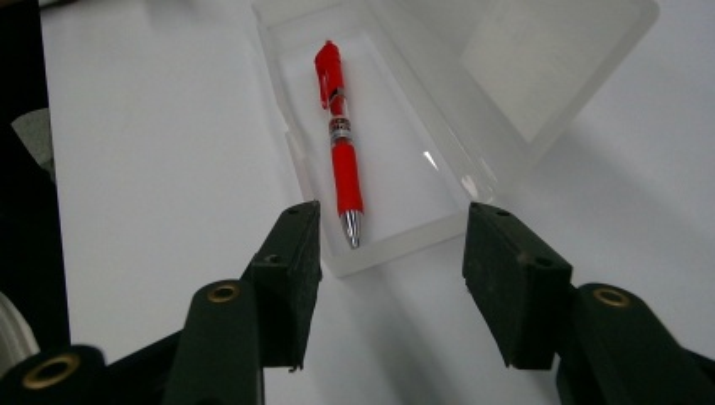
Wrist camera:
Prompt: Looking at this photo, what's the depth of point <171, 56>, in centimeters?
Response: 27.3 centimeters

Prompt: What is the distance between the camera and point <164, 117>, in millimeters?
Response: 233 millimeters

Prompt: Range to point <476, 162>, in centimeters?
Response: 17.3 centimeters

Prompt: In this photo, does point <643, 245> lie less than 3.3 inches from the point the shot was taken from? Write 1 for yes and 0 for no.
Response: 0

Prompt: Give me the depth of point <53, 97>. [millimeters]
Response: 268 millimeters

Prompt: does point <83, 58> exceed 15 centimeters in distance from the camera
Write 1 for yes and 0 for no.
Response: 1

